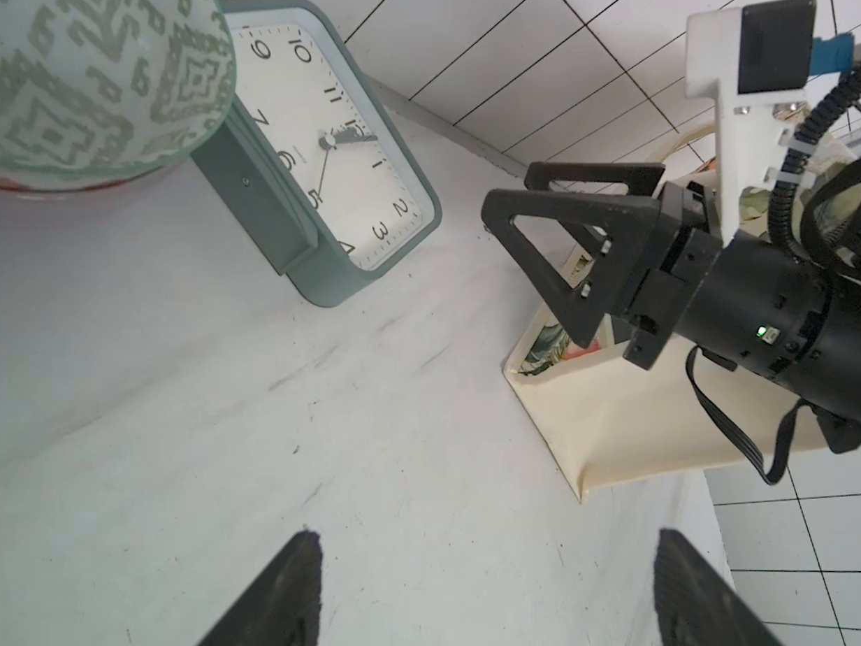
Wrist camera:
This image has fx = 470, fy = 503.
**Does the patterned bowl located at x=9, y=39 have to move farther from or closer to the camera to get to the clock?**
Farther.

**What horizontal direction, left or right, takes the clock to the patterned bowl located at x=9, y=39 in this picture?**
Left.

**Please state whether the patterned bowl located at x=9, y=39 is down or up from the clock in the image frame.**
Up.

